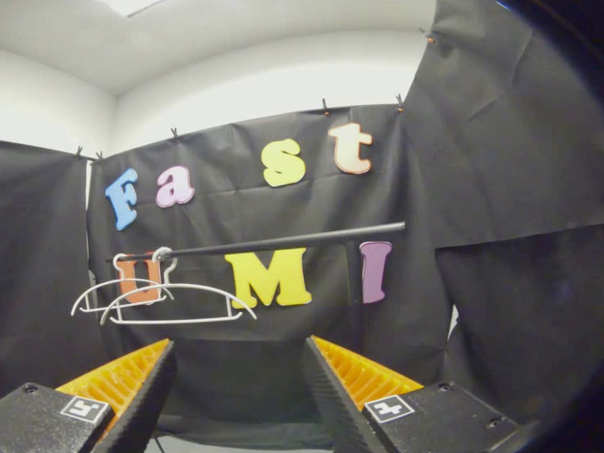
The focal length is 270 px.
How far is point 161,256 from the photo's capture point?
0.51m

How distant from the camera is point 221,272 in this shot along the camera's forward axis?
1062 millimetres

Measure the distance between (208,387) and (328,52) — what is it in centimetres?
258.8

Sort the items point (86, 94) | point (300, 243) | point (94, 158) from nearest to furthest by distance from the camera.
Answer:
point (300, 243) → point (94, 158) → point (86, 94)

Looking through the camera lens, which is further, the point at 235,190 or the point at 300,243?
the point at 235,190

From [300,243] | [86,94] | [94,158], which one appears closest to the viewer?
[300,243]

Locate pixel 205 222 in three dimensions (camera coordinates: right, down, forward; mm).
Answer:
(-430, -21, 1126)

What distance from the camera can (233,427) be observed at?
940 millimetres

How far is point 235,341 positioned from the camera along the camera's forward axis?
101.3 cm

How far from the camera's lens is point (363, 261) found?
1059 mm

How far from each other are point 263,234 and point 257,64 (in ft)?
5.34

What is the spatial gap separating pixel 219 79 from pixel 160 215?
1.41 meters

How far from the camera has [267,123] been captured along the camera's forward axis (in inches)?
49.30

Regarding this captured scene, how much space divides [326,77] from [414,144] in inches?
34.86

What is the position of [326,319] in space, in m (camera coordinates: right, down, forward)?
(0.116, 0.431, 1.035)

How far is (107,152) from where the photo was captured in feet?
5.74

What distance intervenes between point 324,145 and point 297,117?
0.763ft

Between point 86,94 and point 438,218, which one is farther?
point 86,94

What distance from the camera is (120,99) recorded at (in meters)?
1.82

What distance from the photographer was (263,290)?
3.416ft

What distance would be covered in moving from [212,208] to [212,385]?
95.5cm

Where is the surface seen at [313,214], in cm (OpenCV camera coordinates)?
(5.3, -5.8, 113.1)

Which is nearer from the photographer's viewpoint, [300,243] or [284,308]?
[300,243]
